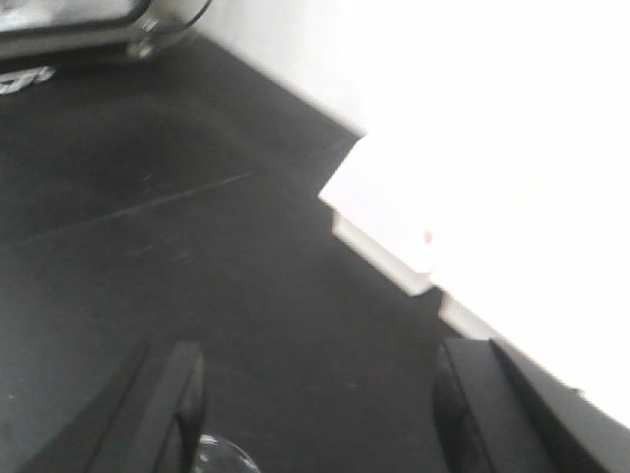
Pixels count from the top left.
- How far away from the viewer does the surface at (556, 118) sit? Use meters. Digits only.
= 0.630
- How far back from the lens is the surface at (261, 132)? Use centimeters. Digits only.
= 82.1
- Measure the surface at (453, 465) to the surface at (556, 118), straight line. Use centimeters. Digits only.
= 61.1
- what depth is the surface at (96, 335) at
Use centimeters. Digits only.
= 48.6
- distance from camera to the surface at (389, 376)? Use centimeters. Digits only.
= 49.8
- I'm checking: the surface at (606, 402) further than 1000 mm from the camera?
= no
